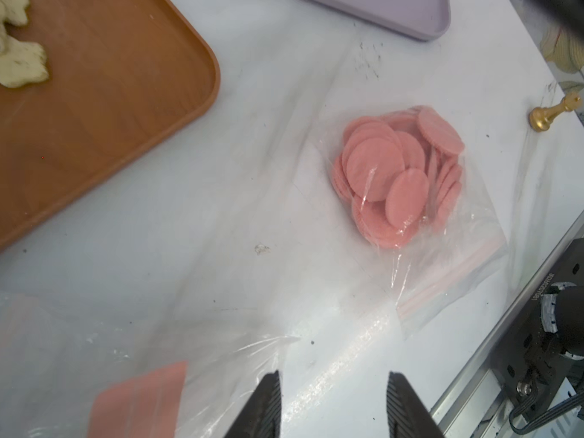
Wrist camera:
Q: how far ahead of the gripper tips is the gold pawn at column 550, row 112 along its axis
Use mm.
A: Looks like 293 millimeters.
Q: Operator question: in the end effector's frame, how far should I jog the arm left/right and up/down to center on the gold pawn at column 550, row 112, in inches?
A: Go 9.9 inches to the right and 2.0 inches up.
